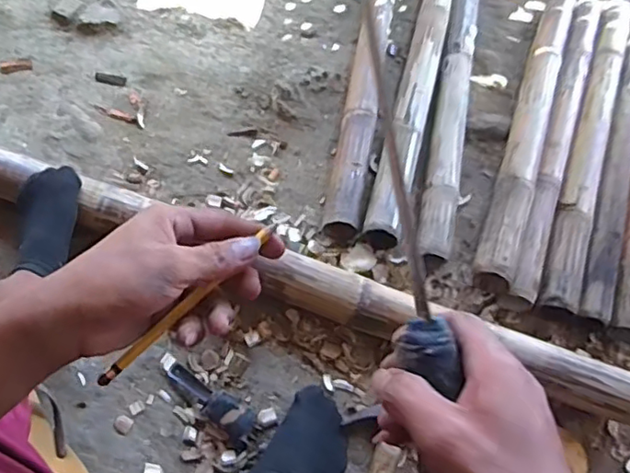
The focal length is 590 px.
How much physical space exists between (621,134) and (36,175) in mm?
940

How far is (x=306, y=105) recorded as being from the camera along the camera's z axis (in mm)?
1038

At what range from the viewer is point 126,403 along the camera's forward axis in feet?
2.476

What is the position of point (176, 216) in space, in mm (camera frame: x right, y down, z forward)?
(-85, -12, 349)

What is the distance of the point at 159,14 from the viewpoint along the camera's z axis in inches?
43.11

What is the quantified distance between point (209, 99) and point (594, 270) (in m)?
0.660

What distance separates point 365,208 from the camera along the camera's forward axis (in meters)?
0.933

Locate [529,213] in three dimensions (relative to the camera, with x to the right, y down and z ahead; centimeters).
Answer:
(30.6, -3.0, 95.9)

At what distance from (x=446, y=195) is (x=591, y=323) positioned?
0.921 feet

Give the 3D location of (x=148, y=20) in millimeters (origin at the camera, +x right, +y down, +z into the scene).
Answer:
(-315, -402, 1083)

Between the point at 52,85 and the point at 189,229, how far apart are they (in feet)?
2.548

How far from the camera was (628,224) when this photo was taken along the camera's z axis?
102.8cm

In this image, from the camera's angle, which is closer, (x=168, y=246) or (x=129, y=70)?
(x=168, y=246)

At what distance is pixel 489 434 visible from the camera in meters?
0.284

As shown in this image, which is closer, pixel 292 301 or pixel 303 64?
pixel 292 301

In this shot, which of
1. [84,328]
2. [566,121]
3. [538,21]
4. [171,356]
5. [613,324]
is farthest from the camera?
[538,21]

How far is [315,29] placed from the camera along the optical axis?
1158 millimetres

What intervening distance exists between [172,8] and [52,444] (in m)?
0.813

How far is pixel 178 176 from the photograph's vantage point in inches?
36.84

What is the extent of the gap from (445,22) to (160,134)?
1.822ft

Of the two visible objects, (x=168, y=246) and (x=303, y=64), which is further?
(x=303, y=64)

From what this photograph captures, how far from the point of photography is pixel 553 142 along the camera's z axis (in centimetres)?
105.1

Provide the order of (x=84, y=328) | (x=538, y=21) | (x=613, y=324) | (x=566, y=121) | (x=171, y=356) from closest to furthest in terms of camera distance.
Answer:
(x=84, y=328)
(x=171, y=356)
(x=613, y=324)
(x=566, y=121)
(x=538, y=21)
